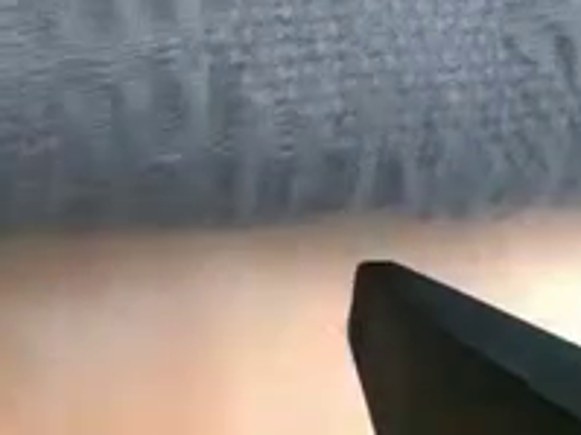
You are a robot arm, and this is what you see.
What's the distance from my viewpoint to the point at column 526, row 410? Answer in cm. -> Somewhere near 8.1 centimetres.
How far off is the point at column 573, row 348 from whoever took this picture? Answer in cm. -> Depth: 9.1 centimetres.
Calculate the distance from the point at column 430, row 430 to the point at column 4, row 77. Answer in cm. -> roughly 5.3 centimetres
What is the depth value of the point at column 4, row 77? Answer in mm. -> It's roughly 90 millimetres from the lens.
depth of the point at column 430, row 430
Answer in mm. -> Close to 95 millimetres.
